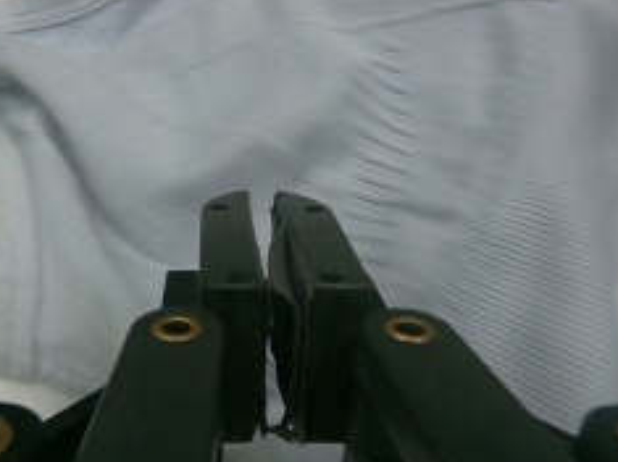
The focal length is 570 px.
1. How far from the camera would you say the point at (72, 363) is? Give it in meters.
Approx. 0.121 m
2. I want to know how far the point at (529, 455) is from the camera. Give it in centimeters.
Approx. 5.7 cm
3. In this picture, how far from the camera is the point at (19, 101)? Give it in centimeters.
Approx. 18.7 cm
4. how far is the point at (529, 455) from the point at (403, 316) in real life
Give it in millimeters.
Approx. 26 mm
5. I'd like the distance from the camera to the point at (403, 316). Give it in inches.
Approx. 3.1 in
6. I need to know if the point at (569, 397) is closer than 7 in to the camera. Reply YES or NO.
YES
